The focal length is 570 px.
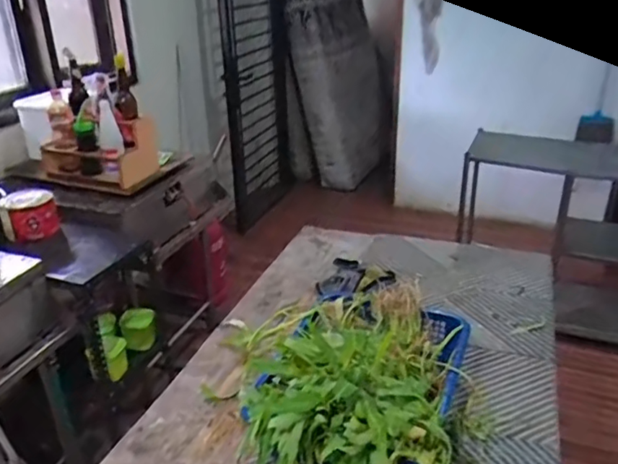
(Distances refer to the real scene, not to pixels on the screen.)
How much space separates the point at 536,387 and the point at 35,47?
1953mm

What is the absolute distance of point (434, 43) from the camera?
238.0 cm

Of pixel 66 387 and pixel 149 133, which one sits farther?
pixel 149 133

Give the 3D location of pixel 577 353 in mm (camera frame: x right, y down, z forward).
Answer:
(1192, 536, 2549)

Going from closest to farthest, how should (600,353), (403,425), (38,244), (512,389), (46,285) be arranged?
(403,425), (512,389), (46,285), (38,244), (600,353)

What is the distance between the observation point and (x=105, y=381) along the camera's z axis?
165.1cm

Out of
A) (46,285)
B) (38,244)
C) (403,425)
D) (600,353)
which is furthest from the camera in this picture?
(600,353)

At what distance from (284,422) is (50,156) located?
4.879ft

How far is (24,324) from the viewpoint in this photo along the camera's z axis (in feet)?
4.793

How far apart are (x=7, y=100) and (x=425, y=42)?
167.2 cm

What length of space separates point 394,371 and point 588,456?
1672 mm

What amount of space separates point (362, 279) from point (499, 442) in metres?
0.398

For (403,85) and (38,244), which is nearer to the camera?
(38,244)

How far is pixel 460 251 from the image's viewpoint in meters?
1.298

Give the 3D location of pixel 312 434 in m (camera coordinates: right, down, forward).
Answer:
(0.004, 0.236, 0.671)

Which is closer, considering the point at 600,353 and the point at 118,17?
the point at 118,17

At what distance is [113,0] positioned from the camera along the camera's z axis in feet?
7.496

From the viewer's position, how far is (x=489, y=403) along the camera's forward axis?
855 mm

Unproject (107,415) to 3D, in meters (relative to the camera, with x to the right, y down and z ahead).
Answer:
(-0.593, 0.540, 1.696)

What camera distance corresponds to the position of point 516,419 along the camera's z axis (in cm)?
84.7

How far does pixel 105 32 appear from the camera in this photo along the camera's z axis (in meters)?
2.311

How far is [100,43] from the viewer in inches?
89.38

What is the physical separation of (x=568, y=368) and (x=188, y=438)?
2.150 m
